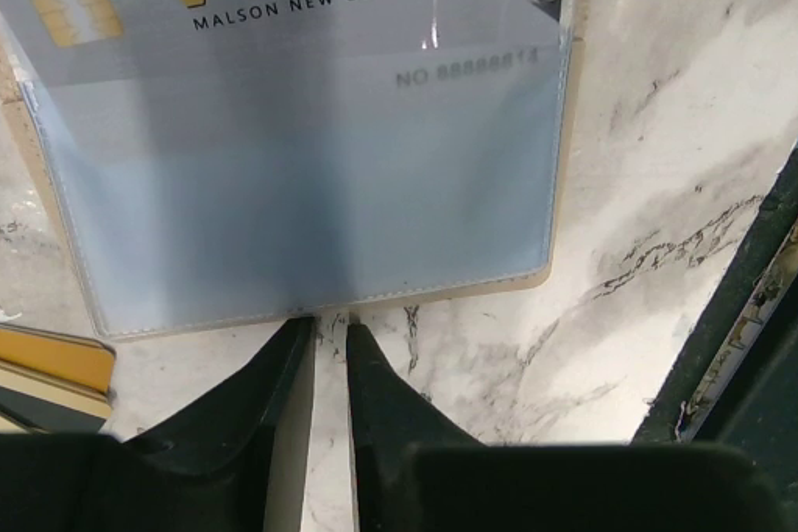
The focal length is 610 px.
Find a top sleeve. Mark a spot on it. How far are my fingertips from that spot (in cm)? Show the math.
Where the fingertips would meet: at (325, 338), depth ≈ 14.9 cm
Top sleeve: at (317, 225), depth ≈ 12.4 cm
Ahead = object depth - fingertip depth = 12.4 - 14.9 = -2.5 cm
Right of the fingertips ≈ -0.1 cm
Down from the fingertips ≈ -2.6 cm
Distance = √(ahead² + right² + down²) = √((-2.5)² + (-0.1)² + (-2.6)²) = 3.6 cm
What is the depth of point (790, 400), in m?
0.190
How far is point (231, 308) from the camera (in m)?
0.136
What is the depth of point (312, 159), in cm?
11.5
